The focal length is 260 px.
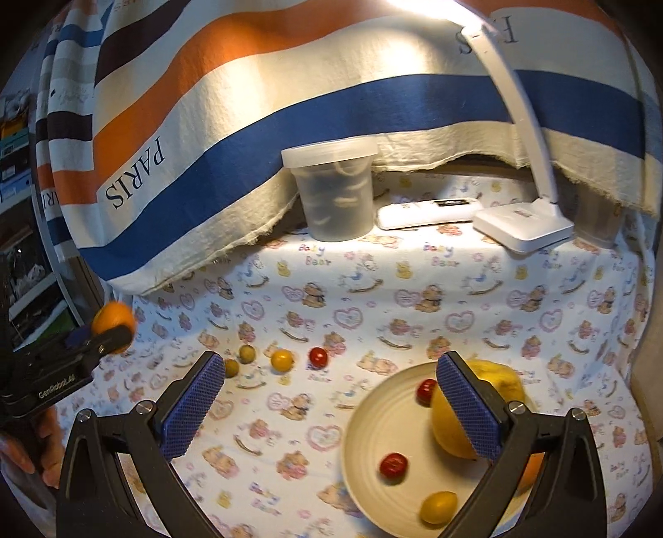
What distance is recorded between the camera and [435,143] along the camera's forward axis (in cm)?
23.3

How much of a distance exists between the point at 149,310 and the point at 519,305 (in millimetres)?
588

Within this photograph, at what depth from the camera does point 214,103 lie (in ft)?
0.601

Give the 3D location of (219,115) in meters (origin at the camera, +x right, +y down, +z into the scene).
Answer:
(-0.108, -0.159, 0.191)

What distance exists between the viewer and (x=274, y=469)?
18.7 cm

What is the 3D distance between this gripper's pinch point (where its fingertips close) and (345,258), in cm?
14.4

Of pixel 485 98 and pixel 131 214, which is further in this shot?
pixel 131 214

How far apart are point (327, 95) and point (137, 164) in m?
0.257

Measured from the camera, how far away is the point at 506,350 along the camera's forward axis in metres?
0.256

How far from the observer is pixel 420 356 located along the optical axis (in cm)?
28.6

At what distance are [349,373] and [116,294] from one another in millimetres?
506

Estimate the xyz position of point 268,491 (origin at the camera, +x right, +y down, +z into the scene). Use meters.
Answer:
(-0.058, 0.194, 0.166)

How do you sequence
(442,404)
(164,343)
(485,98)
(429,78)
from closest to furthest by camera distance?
(442,404) < (429,78) < (485,98) < (164,343)

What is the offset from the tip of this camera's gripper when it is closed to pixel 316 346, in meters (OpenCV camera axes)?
(-0.021, 0.050, 0.193)

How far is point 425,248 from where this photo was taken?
0.237 meters

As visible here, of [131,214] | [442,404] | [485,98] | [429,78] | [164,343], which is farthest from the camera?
[164,343]

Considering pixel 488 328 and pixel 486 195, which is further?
pixel 486 195

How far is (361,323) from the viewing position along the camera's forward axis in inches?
11.67

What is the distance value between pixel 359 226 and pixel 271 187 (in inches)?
4.12

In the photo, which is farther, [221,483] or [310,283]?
[310,283]

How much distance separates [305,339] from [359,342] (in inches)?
2.81

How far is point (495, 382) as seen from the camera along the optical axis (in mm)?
147

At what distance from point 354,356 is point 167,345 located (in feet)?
1.065

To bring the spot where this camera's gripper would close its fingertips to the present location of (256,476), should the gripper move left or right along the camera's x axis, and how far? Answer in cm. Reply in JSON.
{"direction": "left", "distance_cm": 7.3}

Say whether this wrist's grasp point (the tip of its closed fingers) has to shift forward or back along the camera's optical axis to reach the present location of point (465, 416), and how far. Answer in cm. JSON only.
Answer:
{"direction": "back", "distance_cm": 5.4}

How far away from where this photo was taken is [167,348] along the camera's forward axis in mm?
360

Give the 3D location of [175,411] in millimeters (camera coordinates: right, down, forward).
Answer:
(-51, 43, 63)
